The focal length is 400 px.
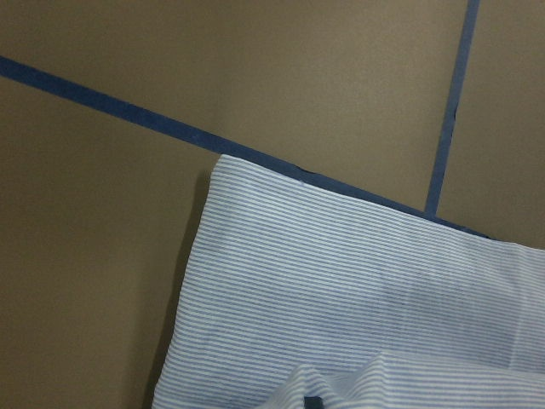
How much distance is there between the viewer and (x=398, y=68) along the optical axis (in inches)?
10.66

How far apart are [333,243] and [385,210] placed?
4.5 cm

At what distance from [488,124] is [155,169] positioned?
0.236 meters

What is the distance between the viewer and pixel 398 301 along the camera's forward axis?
0.248 metres

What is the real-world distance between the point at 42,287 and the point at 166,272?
2.45 inches

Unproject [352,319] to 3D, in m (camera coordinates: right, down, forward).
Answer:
(0.048, 0.067, 0.238)

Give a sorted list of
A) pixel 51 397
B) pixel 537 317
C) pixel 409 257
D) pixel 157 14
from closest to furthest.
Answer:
1. pixel 51 397
2. pixel 157 14
3. pixel 409 257
4. pixel 537 317

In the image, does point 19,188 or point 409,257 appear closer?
point 19,188

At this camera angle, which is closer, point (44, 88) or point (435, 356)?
point (44, 88)

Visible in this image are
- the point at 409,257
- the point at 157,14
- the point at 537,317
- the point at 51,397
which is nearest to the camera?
the point at 51,397

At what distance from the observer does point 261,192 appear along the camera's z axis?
22.5 cm

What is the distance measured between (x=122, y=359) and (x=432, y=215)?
0.693ft

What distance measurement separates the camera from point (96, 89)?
21.7cm

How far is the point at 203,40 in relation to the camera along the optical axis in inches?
9.27

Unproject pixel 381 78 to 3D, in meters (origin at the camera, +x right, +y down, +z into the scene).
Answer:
(0.073, -0.086, 0.266)

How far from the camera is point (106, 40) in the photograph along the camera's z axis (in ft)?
0.723

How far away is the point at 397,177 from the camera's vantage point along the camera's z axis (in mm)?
265

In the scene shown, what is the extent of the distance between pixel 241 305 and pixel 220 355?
0.029m

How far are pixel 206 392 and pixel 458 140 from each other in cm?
23.2

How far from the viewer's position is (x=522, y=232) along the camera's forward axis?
0.291 meters

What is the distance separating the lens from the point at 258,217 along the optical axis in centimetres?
22.4

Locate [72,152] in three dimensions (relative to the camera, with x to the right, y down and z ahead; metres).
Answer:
(-0.107, -0.029, 0.212)

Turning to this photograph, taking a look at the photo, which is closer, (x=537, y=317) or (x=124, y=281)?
(x=124, y=281)
